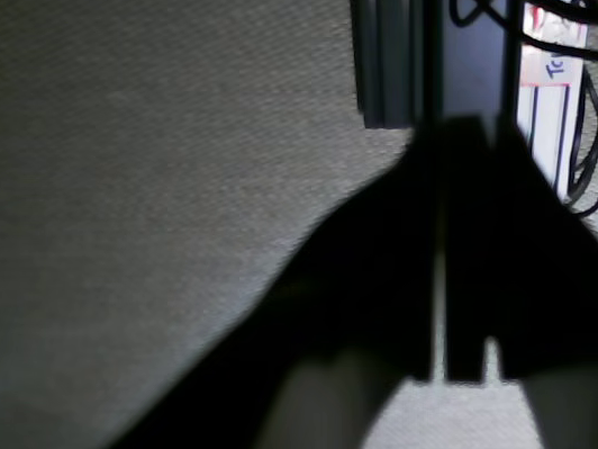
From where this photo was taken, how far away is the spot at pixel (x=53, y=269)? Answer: It's roughly 35 in from the lens.
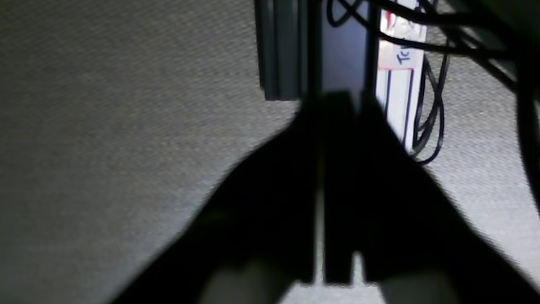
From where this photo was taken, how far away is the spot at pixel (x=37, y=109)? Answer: It's roughly 29 in from the lens.
